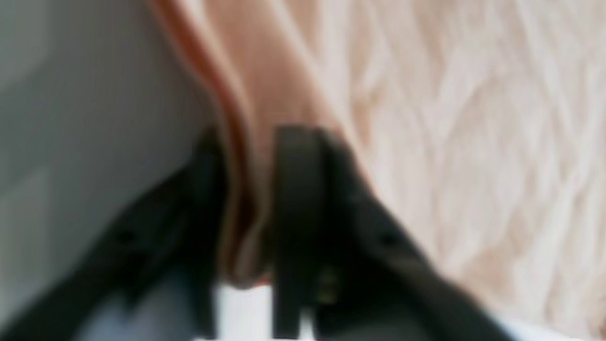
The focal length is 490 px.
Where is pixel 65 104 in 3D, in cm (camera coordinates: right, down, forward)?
(-5.1, -1.4, 10.2)

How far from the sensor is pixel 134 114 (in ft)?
0.37

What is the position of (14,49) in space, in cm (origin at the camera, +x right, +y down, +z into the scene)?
(-5.8, -2.4, 9.5)

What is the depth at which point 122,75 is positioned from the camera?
11.0cm

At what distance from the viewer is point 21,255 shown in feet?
0.31

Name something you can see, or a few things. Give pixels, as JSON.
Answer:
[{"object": "T-shirt", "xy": [486, 92]}]

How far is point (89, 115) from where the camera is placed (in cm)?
10.5

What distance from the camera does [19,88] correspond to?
95 mm

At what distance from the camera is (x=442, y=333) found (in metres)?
0.07

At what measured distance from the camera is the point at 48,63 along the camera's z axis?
0.10 m

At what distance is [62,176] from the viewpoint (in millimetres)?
101
